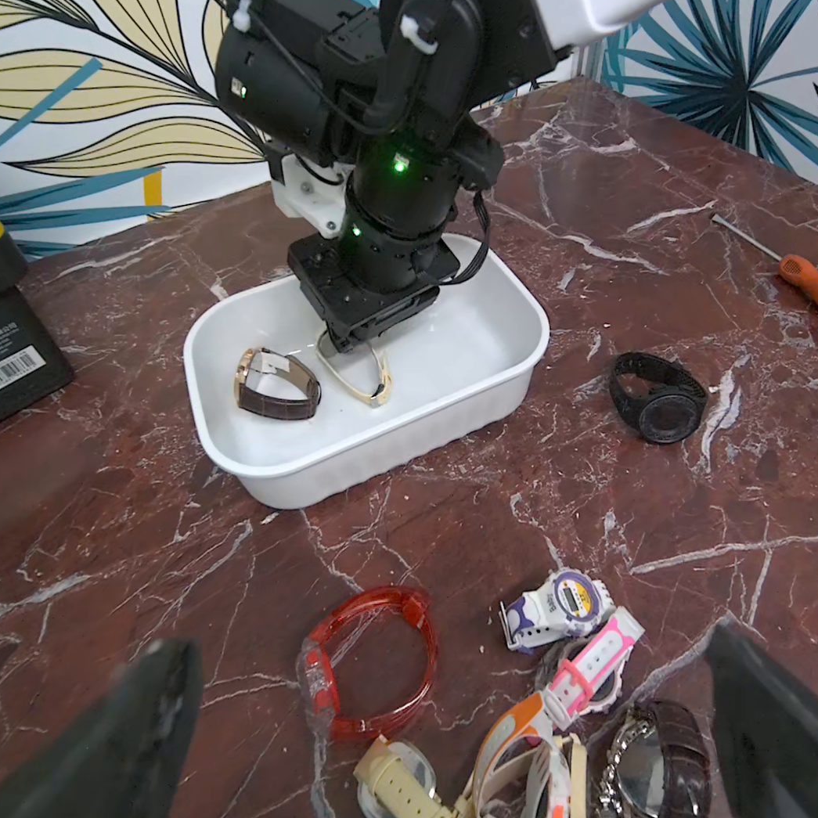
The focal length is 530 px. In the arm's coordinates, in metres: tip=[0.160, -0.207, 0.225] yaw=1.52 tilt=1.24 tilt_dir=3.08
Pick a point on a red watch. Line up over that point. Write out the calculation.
Red watch: pixel (376, 656)
Spot straight below the gripper: (439, 808)
Error right in the picture ≈ -0.037 m
Error up in the picture ≈ 0.065 m
Picture right, in the arm's axes = (cos(yaw), sin(yaw)) = (cos(1.52), sin(1.52)) = (0.051, 0.999)
Picture up, in the arm's axes = (-sin(yaw), cos(yaw)) = (-0.999, 0.051)
Move = error right * picture right + error up * picture up = -0.037 * (0.051, 0.999) + 0.065 * (-0.999, 0.051) = (-0.067, -0.034) m
New position = tip + move = (0.160, -0.207) + (-0.067, -0.034) = (0.093, -0.241) m
Length of the move = sqrt((-0.067)^2 + (-0.034)^2) = 0.075 m
Lined up to begin with (within 0.02 m)? 0.075 >= 0.02, so no
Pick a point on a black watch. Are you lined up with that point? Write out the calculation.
Black watch: pixel (656, 401)
Spot straight below the gripper: (439, 808)
Error right in the picture ≈ 0.148 m
Error up in the picture ≈ 0.207 m
Picture right, in the arm's axes = (cos(yaw), sin(yaw)) = (cos(1.52), sin(1.52)) = (0.051, 0.999)
Picture up, in the arm's axes = (-sin(yaw), cos(yaw)) = (-0.999, 0.051)
Move = error right * picture right + error up * picture up = 0.148 * (0.051, 0.999) + 0.207 * (-0.999, 0.051) = (-0.199, 0.158) m
New position = tip + move = (0.160, -0.207) + (-0.199, 0.158) = (-0.039, -0.049) m
Length of the move = sqrt((-0.199)^2 + 0.158^2) = 0.254 m
Lined up (within 0.02 m)? 0.254 >= 0.02, so no
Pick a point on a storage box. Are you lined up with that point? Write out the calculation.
Storage box: pixel (367, 454)
Spot straight below the gripper: (439, 808)
Error right in the picture ≈ -0.051 m
Error up in the picture ≈ 0.170 m
Picture right, in the arm's axes = (cos(yaw), sin(yaw)) = (cos(1.52), sin(1.52)) = (0.051, 0.999)
Picture up, in the arm's axes = (-sin(yaw), cos(yaw)) = (-0.999, 0.051)
Move = error right * picture right + error up * picture up = -0.051 * (0.051, 0.999) + 0.170 * (-0.999, 0.051) = (-0.172, -0.042) m
New position = tip + move = (0.160, -0.207) + (-0.172, -0.042) = (-0.012, -0.249) m
Length of the move = sqrt((-0.172)^2 + (-0.042)^2) = 0.177 m
Lined up (within 0.02 m)? 0.177 >= 0.02, so no
